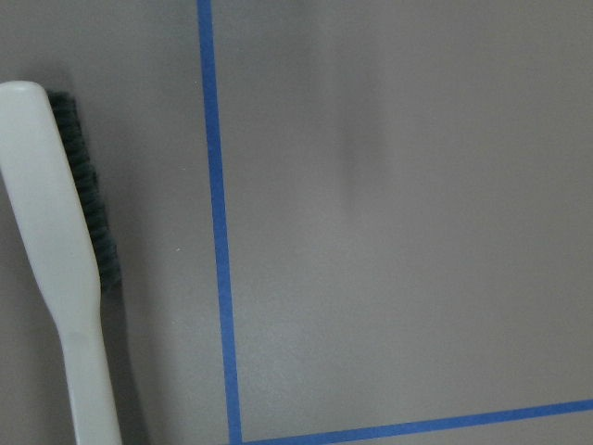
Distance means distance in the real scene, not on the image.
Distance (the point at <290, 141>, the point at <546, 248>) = 9.1 inches.
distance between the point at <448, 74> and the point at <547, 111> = 3.5 inches.
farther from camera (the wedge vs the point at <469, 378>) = Not found.
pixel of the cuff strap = Cuff strap not found.
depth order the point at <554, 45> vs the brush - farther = The point at <554, 45>.
